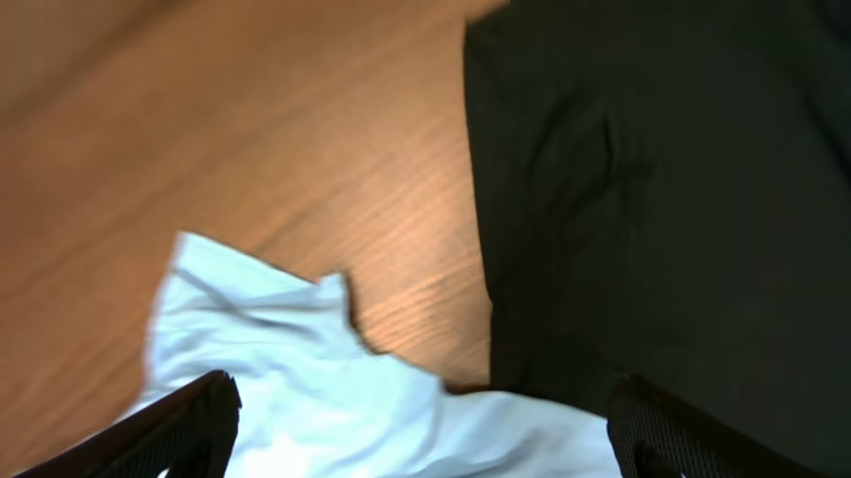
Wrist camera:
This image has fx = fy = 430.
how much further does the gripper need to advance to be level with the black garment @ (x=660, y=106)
That'd be 34.8 cm.
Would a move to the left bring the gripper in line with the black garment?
Nope.
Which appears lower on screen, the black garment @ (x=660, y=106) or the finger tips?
The finger tips are lower in the photo.
